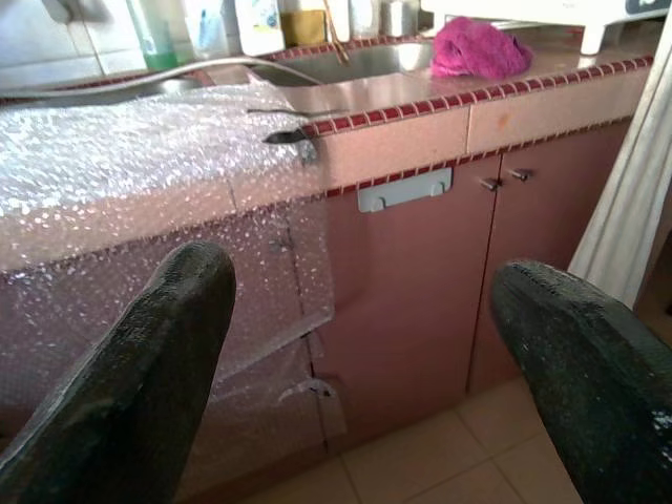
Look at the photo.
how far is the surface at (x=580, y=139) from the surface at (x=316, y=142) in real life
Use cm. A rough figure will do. 45 centimeters
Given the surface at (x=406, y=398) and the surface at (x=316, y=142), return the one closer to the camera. the surface at (x=316, y=142)
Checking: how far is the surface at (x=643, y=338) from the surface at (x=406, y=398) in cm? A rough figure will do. 85 centimeters
